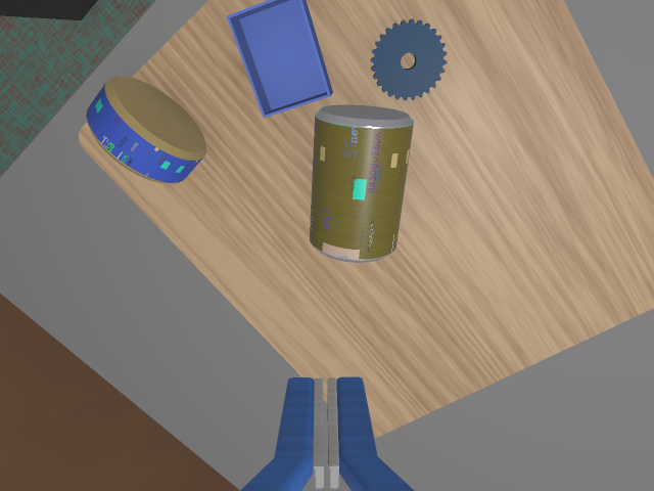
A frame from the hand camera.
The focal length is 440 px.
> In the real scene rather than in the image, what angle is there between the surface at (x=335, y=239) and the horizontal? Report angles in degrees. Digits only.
21
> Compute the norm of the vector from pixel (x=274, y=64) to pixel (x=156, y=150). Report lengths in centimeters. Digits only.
12
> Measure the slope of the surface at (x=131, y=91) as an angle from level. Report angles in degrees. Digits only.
90
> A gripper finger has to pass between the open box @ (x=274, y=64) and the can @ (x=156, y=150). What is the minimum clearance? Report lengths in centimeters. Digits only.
5
